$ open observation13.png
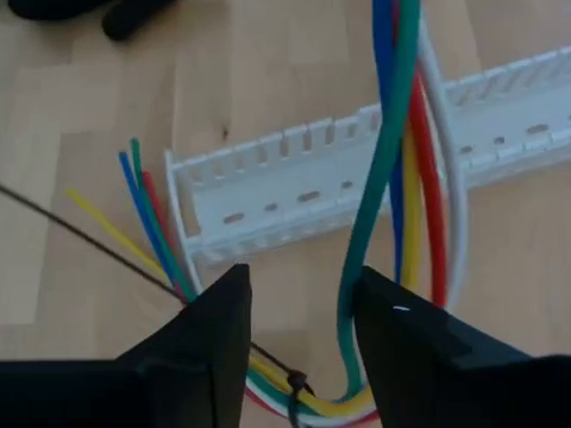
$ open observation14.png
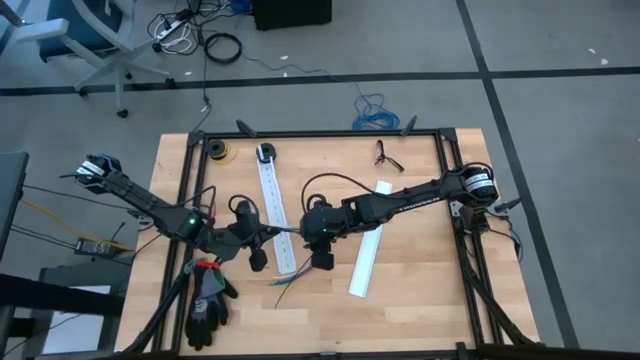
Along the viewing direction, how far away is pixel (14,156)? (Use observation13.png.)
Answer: ~0.268 m
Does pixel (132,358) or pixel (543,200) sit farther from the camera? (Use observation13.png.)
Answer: pixel (543,200)
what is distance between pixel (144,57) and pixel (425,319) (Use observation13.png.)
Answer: ~0.292 m
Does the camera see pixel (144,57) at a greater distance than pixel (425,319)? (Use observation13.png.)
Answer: yes
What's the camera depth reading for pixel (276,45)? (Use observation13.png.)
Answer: ~0.288 m
